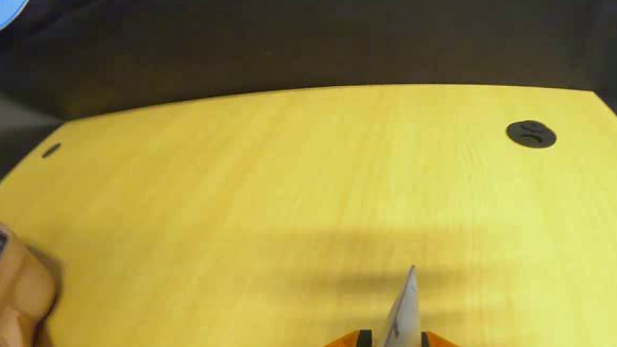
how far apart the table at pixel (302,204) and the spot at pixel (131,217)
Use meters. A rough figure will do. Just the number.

0.20

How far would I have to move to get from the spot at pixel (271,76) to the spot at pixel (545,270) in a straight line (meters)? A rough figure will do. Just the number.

0.45

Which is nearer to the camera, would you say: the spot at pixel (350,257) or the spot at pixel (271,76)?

spot at pixel (350,257)

